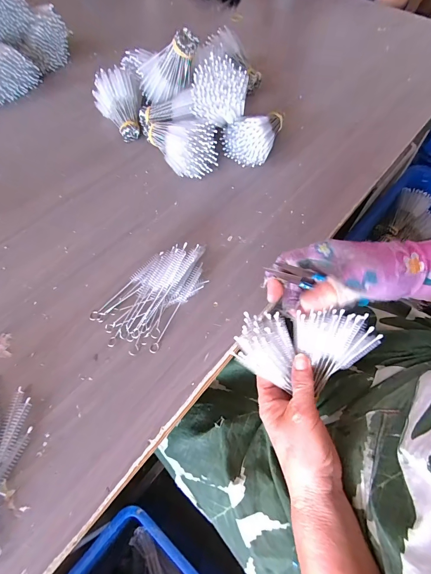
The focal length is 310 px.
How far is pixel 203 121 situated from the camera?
42.3 centimetres

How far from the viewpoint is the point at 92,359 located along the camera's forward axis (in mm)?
324

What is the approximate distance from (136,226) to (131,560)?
731 millimetres

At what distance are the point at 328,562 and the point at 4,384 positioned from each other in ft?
1.065

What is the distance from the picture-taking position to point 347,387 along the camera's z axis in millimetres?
366

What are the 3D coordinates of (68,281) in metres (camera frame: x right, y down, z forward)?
(-0.178, -0.007, 0.371)

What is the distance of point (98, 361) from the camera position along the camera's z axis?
32.3cm

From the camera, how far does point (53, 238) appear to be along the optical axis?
1.321 ft

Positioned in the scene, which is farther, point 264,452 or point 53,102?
point 53,102

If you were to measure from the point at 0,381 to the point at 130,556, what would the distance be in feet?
2.030

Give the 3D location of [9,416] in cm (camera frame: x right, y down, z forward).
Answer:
(-19.2, 12.1, 28.6)

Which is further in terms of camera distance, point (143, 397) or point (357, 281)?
point (143, 397)

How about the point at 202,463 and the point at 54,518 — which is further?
the point at 202,463

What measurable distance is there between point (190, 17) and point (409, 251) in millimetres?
918

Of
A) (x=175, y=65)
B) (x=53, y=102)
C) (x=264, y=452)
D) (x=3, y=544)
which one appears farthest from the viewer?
(x=53, y=102)

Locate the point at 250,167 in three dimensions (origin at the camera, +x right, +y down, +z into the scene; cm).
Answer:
(5.4, -18.5, 47.3)

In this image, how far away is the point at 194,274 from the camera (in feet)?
1.204

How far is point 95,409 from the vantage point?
0.299 m

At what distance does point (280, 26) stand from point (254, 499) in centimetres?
104.3

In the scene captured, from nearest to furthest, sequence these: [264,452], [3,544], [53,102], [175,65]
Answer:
[3,544] < [264,452] < [175,65] < [53,102]

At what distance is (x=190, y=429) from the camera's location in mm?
371

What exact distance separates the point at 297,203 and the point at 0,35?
1.905 feet

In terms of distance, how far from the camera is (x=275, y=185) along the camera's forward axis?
46.1cm
